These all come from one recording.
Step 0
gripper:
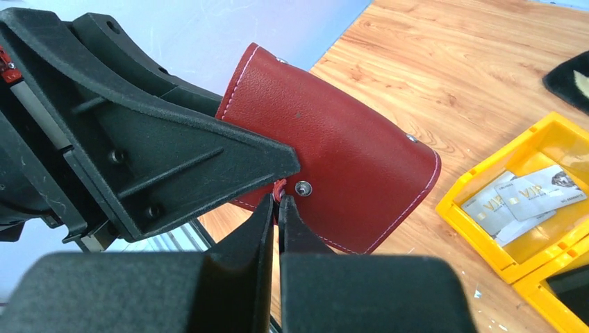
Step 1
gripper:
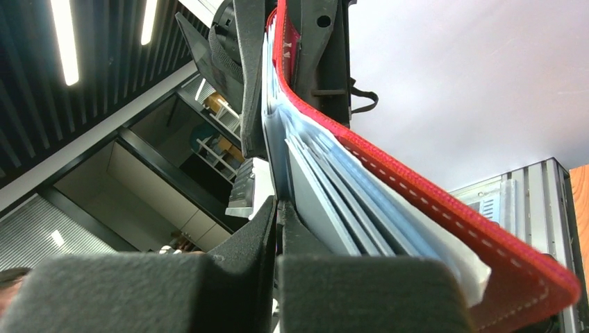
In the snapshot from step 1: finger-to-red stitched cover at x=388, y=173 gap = 7.6 cm
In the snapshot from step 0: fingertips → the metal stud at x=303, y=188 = 1.5 cm
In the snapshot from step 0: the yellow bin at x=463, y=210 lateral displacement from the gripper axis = 22.9 cm right
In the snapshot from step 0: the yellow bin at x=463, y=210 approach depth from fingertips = 12.4 cm
